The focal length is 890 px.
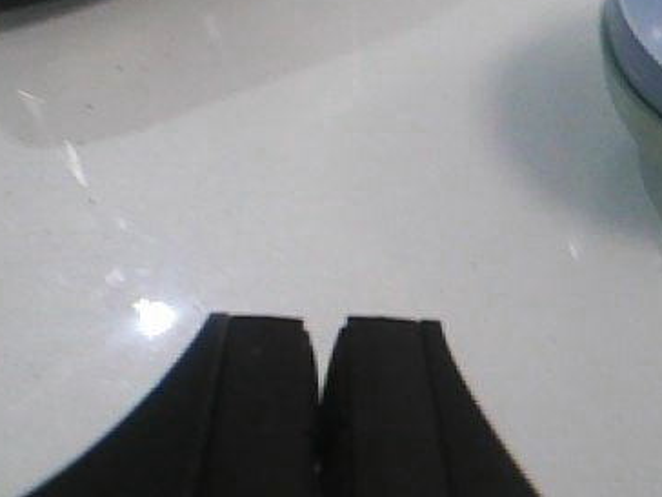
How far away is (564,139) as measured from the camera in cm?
40.6

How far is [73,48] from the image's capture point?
1.539ft

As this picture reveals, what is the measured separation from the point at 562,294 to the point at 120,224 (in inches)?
7.75

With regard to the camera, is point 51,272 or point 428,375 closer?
point 428,375

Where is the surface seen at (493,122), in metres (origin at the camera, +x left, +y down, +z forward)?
(-0.076, -0.059, 0.416)

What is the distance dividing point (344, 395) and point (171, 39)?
0.396 metres

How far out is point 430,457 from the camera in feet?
0.293

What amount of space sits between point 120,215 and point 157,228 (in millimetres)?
20

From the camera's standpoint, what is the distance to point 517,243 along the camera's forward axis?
381 millimetres

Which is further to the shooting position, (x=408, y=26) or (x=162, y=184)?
(x=408, y=26)

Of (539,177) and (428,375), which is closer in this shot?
(428,375)

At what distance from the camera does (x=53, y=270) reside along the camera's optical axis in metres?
0.398

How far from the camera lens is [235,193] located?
410 mm

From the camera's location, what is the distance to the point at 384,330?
0.113 m

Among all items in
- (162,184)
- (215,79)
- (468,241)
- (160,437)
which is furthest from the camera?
(215,79)

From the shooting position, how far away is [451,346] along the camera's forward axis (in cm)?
36.0

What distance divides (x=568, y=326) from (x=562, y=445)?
4.8 cm

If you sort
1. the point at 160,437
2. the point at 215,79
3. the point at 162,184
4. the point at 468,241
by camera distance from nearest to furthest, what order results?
1. the point at 160,437
2. the point at 468,241
3. the point at 162,184
4. the point at 215,79

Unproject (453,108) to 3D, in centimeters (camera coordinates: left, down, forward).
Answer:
(-5.9, -6.7, 42.2)

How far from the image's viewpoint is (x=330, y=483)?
9.0cm

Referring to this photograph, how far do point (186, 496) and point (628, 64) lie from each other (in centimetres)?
29.7

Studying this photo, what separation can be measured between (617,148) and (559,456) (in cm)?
14.5

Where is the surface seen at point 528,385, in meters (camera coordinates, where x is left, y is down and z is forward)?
(-0.076, 0.052, 0.348)
